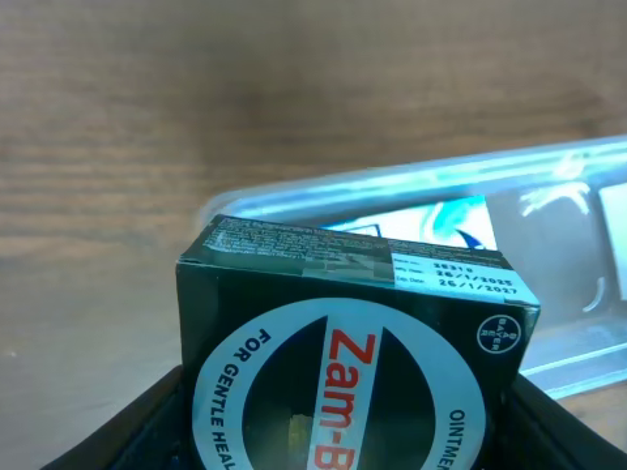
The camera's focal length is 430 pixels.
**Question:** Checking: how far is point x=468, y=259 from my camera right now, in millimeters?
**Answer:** Looks like 85 millimeters.

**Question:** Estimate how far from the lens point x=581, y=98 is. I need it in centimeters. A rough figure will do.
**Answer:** The camera is 35 centimeters from point x=581, y=98.

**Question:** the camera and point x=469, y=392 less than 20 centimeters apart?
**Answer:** Yes

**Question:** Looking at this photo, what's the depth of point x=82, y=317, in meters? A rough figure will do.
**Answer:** Depth: 0.28 meters.

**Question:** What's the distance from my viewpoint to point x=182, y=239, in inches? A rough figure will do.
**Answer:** 11 inches or so.

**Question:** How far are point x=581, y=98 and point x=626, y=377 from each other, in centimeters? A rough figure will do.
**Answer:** approx 23 centimeters

